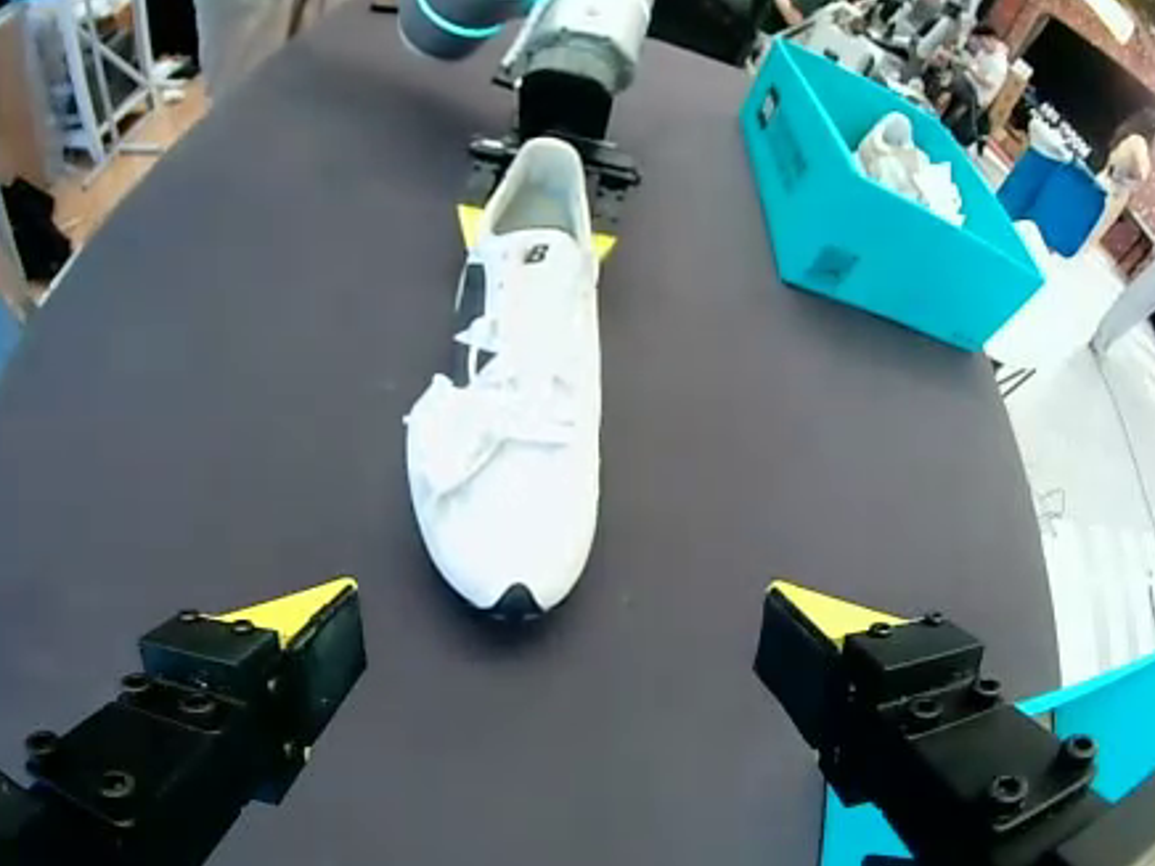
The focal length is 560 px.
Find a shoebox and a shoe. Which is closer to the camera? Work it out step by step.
Shoebox: at (854, 242), depth ≈ 45.5 cm
Shoe: at (502, 440), depth ≈ 26.9 cm
Depths: 26.9 < 45.5
Closer to the camera: shoe
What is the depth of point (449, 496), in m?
0.265
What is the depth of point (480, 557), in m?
0.254
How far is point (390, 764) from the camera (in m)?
0.230
